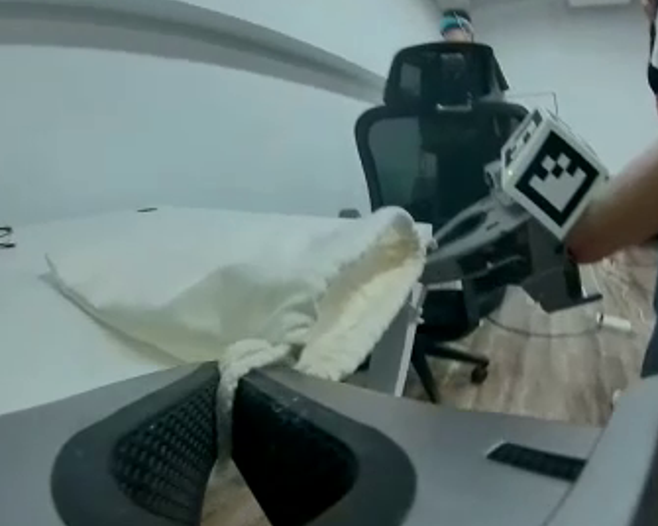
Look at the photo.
[request] dist the point at <433, 0> to the point at <297, 116>? Use centimeters. Digits only.
[reply] 357.3
[request] Find the distance between the point at <433, 0> and the camera. Use centimeters. Digits only.
[reply] 323.2
[request] Which lies at the greater depth: the point at <112, 69> or the point at <476, 238>?
[reply] point at <112, 69>
[request] Find which of the point at <297, 116> and the point at <61, 10> lies farther from the camera.
[reply] point at <297, 116>
[request] how far away is the point at <61, 10> from the point at <376, 24>
Use centimeters. Digits only.
[reply] 208.4
[request] Is the point at <376, 24> further away from the camera than the point at <209, 10>? Write 1 for yes and 0 for no.
[reply] 1
[request] How much distance lies between the point at <476, 238> and the point at <209, 10>, point to point? Use centimeters. Digits only.
[reply] 117.3
